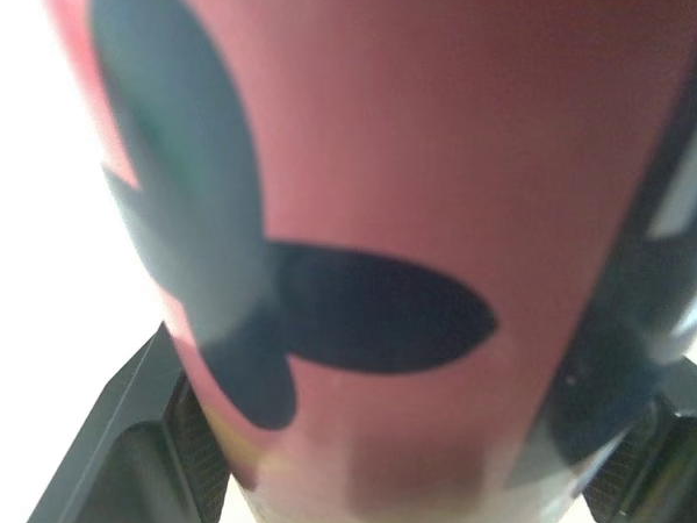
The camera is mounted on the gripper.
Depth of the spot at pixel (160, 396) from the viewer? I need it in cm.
Estimated at 6.4 cm.
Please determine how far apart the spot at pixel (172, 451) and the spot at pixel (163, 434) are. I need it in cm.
approx 0.3 cm
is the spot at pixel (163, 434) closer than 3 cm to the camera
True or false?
False
